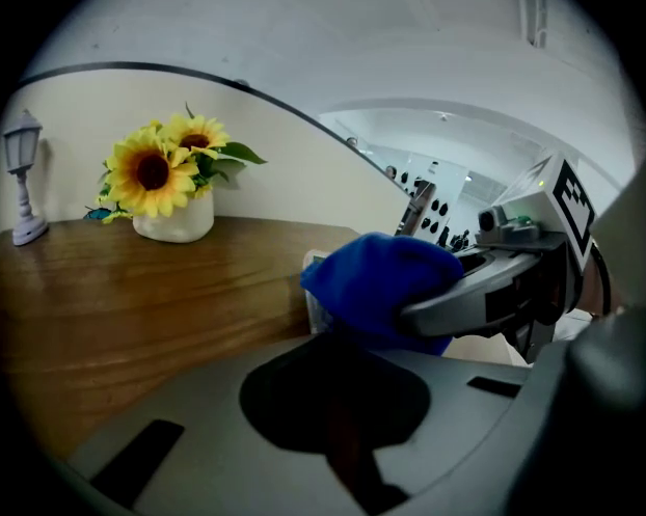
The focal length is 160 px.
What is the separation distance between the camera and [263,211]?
1.190 ft

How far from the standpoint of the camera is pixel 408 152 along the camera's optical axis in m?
2.80

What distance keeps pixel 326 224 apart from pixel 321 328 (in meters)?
0.43

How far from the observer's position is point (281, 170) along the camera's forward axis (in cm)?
33.7

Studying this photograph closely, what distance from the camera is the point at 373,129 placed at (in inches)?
122.45

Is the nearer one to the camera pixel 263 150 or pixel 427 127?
pixel 263 150

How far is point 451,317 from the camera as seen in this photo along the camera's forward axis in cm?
7.4

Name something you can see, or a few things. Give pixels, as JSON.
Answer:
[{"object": "cloth", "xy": [377, 284]}]

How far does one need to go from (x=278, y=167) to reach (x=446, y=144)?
12.326 ft

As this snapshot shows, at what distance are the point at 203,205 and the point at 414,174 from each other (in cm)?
379.0

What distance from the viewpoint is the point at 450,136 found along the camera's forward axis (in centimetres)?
206.6

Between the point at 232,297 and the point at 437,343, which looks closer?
the point at 437,343

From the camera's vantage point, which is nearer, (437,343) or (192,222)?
(437,343)

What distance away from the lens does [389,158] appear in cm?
312.8

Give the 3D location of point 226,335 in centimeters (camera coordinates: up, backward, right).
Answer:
(-6.4, -10.9, -7.9)

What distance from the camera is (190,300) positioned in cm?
12.0

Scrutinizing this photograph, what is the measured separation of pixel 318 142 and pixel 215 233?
13.00 inches

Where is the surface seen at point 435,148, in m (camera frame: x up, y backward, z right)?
(2.232, -2.366, 2.280)
